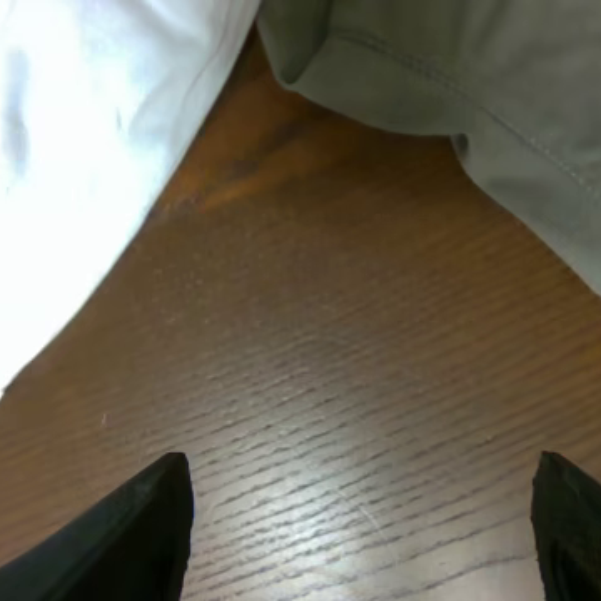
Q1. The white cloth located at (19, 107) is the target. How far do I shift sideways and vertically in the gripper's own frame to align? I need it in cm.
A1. left by 11.8 centimeters; up by 5.4 centimeters

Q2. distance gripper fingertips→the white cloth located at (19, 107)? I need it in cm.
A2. approximately 17.9 centimeters

